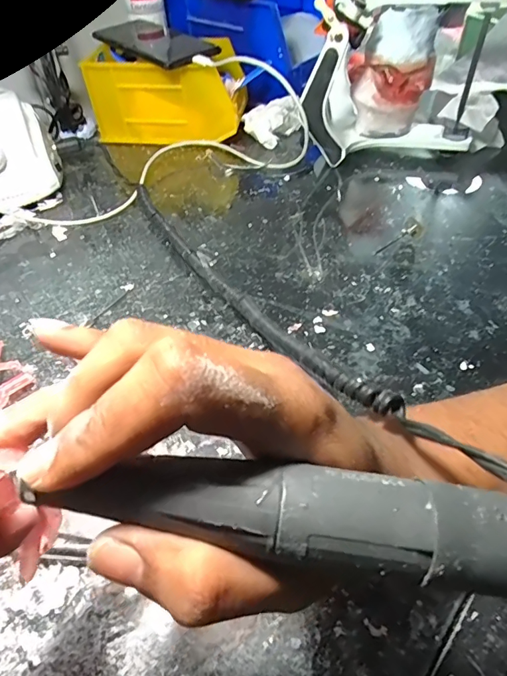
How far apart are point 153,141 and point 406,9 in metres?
0.30

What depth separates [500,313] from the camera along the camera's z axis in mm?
339

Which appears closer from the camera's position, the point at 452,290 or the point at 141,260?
the point at 452,290

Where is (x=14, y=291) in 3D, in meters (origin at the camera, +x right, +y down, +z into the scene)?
(-0.198, -0.038, 0.372)

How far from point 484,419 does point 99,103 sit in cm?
52.6

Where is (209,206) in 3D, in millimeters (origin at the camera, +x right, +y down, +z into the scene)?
(-44, -132, 454)

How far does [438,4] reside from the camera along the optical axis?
41.1 centimetres

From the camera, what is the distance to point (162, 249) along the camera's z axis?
408 mm

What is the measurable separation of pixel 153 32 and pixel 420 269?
1.575 ft

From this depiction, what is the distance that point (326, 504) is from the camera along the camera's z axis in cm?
11.7

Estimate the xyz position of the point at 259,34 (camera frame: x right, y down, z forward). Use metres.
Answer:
(0.008, -0.369, 0.548)

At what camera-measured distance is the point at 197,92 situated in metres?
0.50

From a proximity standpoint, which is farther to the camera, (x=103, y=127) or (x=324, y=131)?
(x=103, y=127)

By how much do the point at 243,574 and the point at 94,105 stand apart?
21.84 inches

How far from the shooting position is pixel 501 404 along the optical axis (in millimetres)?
208

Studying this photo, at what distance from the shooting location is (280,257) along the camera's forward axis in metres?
0.39

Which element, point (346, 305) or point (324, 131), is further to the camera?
point (324, 131)

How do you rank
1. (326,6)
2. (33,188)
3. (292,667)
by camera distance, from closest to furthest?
(292,667), (326,6), (33,188)

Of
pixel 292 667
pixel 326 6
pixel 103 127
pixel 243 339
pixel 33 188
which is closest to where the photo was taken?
pixel 292 667

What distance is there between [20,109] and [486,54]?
0.55 meters

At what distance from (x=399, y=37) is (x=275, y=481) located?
45.7cm

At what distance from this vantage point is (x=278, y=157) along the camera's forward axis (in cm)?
53.2

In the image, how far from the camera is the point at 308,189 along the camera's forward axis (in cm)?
46.7
